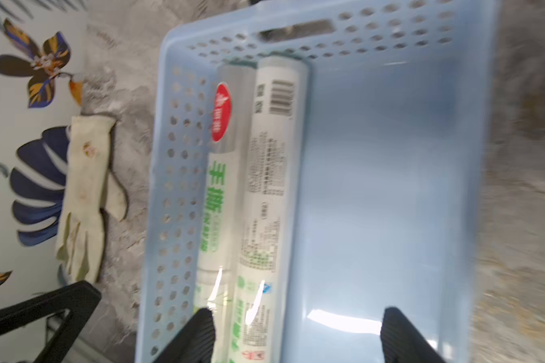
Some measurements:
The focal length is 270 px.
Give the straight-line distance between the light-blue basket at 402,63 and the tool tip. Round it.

21 cm

